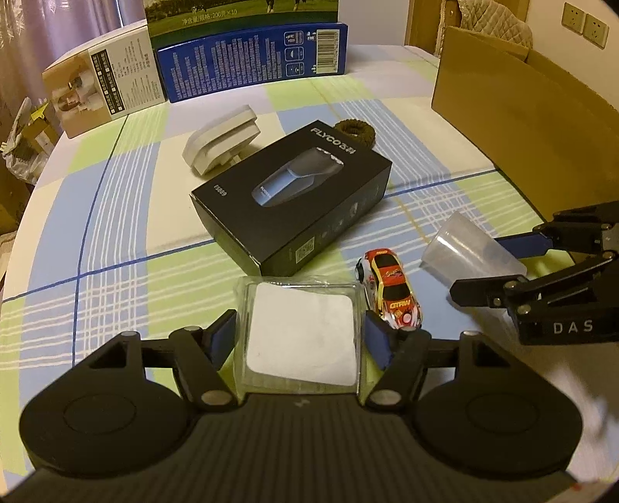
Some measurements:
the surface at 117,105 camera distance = 33.5 centimetres
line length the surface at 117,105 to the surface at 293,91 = 26.8 centimetres
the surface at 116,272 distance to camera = 19.9 centimetres
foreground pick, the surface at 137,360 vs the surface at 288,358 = the surface at 137,360
